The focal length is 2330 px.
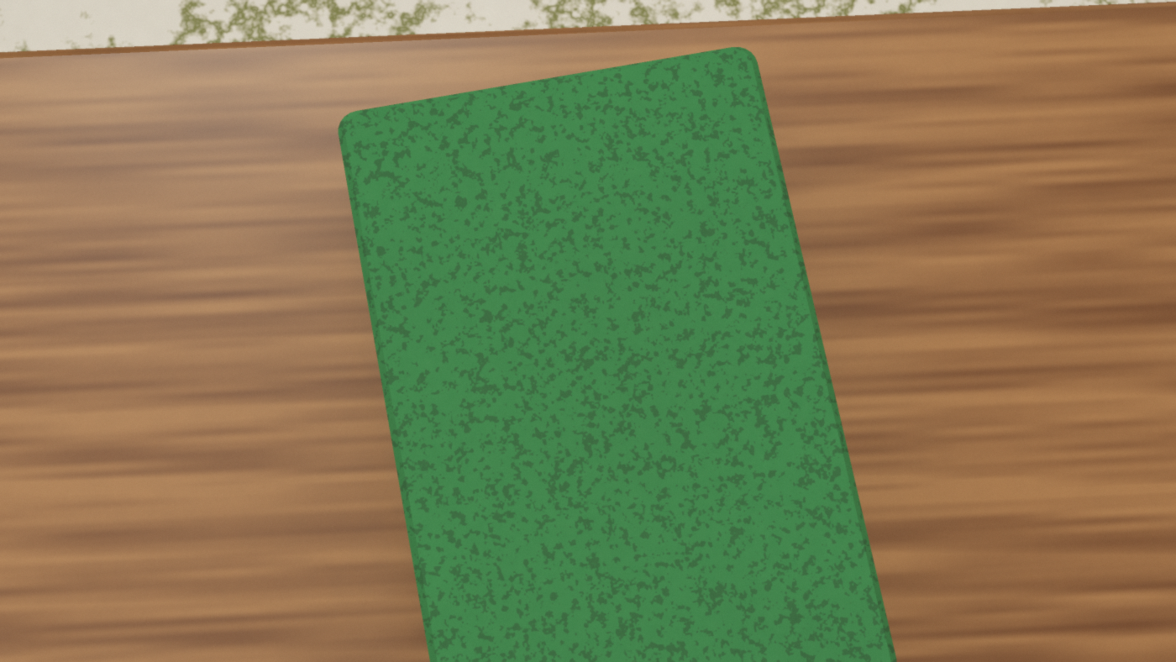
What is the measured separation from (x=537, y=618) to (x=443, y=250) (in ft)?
0.180

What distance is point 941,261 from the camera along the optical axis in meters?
0.361

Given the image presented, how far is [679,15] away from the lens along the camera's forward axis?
1309 mm

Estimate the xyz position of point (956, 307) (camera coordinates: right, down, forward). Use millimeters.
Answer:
(57, -4, 359)

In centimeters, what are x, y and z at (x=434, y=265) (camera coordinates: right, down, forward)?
(-2.2, -0.9, 33.3)

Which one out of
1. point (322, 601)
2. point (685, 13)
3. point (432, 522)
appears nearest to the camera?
point (432, 522)

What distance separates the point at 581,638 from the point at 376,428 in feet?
0.173

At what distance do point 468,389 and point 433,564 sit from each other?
26 mm

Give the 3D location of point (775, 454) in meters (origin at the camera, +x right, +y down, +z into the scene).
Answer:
(0.026, 0.017, 0.326)

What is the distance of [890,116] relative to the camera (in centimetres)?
36.8

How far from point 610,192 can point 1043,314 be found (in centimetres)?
7.2

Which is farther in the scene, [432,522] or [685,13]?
[685,13]

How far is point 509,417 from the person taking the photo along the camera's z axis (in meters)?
0.327

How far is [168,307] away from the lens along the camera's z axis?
356mm

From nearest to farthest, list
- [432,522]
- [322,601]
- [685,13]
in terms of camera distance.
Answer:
[432,522] → [322,601] → [685,13]

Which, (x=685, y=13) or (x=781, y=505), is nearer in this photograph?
(x=781, y=505)

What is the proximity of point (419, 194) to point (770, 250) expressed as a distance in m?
0.051

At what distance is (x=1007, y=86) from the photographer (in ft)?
1.213

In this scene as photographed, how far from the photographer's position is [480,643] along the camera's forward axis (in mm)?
317

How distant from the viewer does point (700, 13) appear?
130.9cm

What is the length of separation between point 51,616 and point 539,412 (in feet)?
0.260

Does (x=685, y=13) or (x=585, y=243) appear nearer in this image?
(x=585, y=243)

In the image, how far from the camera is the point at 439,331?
0.331 metres
